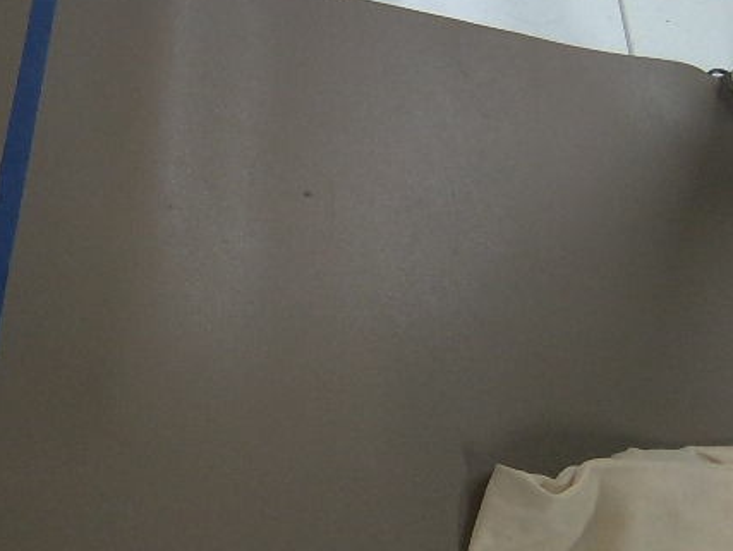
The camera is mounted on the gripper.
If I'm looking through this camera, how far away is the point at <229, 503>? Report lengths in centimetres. About 28.2 cm.
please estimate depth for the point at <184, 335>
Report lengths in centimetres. It's about 29.9 cm away.
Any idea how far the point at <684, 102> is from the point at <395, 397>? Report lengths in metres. Around 0.252 m, point to point.
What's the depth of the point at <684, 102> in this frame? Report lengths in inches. Maybe 17.8 in.
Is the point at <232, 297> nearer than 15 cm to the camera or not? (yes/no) no
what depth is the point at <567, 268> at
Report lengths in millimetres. Estimated at 379 mm.
